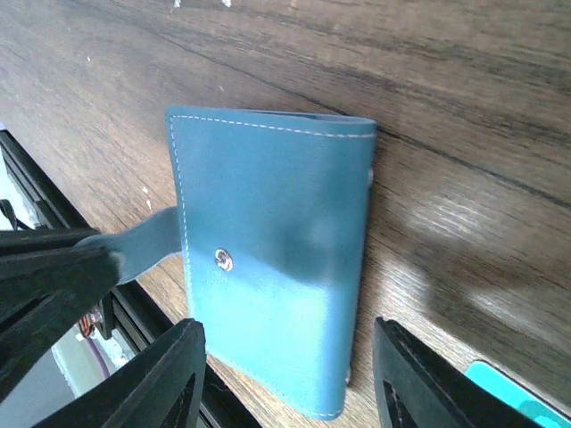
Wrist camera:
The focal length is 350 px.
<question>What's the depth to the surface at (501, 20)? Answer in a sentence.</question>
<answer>From the lens, the surface at (501, 20) is about 7.1 cm away.</answer>
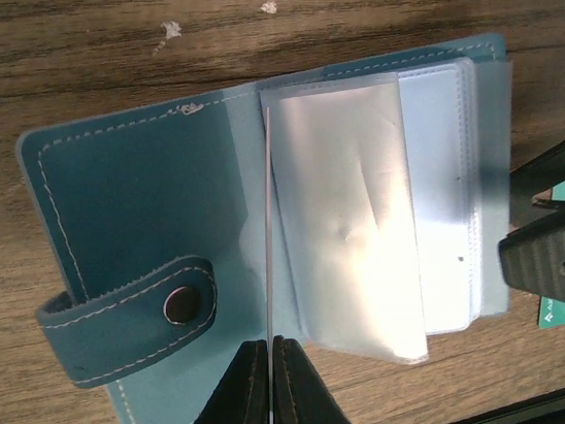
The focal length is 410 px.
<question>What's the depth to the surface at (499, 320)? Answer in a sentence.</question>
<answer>From the lens, the surface at (499, 320) is about 19.8 cm away.</answer>
